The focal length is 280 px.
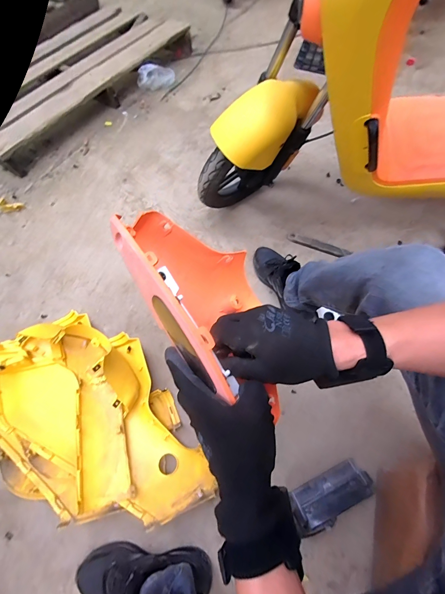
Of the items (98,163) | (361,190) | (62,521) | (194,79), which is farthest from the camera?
(194,79)

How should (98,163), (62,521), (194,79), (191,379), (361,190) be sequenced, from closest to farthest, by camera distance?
(191,379), (62,521), (361,190), (98,163), (194,79)

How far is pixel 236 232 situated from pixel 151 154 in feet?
1.822

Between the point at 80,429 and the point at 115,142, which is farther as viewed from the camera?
the point at 115,142

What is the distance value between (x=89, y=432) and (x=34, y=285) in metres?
0.557

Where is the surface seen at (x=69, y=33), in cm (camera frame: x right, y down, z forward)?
(-80.4, -138.0, 145.5)

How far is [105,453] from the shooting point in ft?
2.015

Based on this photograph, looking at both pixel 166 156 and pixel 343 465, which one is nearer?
pixel 343 465

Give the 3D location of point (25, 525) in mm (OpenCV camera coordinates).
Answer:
(-450, 521, 634)

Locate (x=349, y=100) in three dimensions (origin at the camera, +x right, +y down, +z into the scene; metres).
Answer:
(0.234, -0.361, 0.511)

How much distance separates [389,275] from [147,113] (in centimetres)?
137.8

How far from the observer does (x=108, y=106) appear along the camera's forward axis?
52.48 inches

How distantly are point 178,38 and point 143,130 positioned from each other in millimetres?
649

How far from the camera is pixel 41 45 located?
136.5 centimetres

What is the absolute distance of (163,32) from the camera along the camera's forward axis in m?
1.372

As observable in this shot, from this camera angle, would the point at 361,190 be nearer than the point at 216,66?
Yes

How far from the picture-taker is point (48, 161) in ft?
3.938

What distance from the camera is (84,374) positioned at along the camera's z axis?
69.7cm

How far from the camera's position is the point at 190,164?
3.762 ft

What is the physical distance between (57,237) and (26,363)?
50.5 centimetres

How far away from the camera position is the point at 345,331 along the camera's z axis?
283mm

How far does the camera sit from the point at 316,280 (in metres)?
0.564

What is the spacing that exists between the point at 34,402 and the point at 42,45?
169.8 cm
